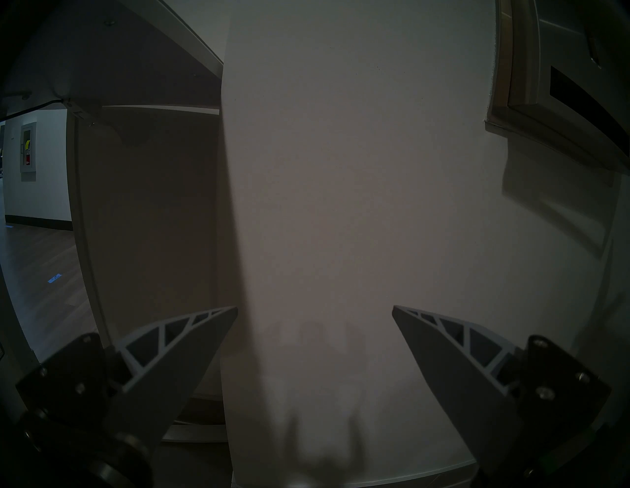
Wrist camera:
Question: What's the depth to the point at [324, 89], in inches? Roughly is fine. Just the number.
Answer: 9

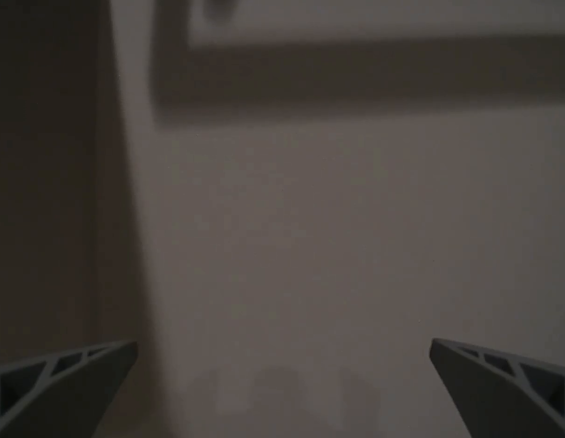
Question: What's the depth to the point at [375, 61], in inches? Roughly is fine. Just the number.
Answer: 9

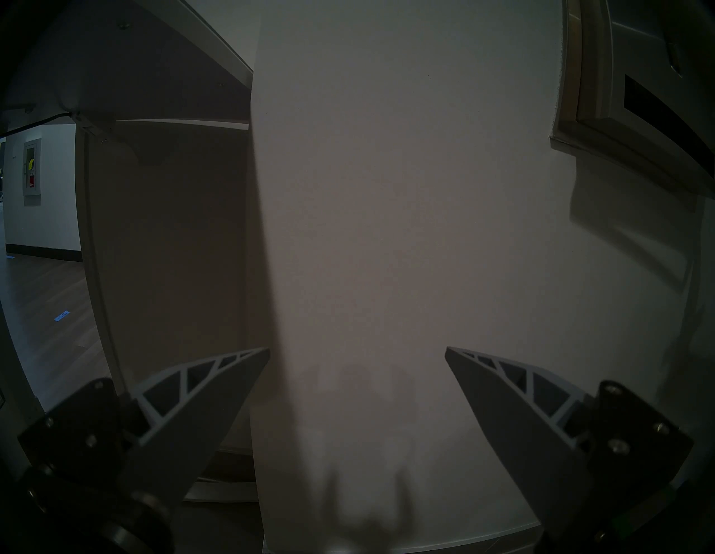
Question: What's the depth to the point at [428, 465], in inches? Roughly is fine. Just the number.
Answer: 13

